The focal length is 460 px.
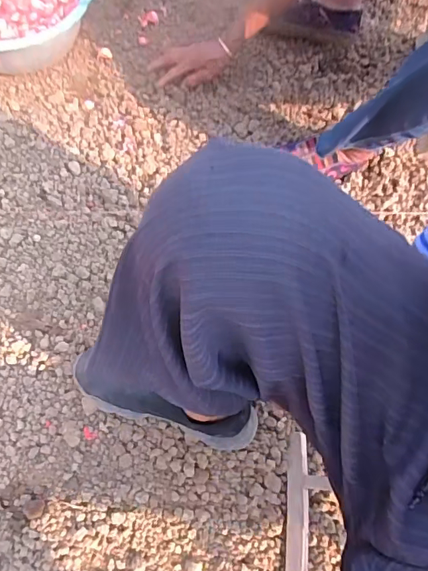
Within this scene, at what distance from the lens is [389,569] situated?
0.343 m

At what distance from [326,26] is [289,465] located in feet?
2.978

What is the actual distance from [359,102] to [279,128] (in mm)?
209

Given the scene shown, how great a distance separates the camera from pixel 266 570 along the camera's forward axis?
61.8cm

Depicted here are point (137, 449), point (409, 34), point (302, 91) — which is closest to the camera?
point (137, 449)

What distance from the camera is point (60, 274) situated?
0.760m

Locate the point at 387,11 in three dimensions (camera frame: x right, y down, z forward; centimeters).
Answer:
(40.6, -65.3, 125.2)

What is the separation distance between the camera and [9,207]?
80.2cm

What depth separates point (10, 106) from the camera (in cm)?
92.9

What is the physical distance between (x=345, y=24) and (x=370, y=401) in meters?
0.992

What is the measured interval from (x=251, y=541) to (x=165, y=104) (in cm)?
83.7

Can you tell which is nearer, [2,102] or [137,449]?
[137,449]

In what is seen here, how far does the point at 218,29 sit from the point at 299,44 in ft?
0.635

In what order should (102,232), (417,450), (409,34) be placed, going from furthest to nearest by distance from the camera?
(409,34) > (102,232) > (417,450)

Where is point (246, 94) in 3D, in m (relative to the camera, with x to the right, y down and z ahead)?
(0.059, -0.404, 1.051)

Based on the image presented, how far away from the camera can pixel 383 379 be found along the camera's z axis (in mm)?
311

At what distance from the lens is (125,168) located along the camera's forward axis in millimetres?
887

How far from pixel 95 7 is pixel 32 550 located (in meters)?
1.106

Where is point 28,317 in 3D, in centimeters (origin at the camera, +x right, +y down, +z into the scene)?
(-30.7, 5.4, 71.5)

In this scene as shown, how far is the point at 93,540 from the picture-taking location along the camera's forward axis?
0.589m

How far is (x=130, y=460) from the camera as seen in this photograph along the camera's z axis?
64.5 cm

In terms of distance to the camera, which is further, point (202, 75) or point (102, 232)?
point (202, 75)
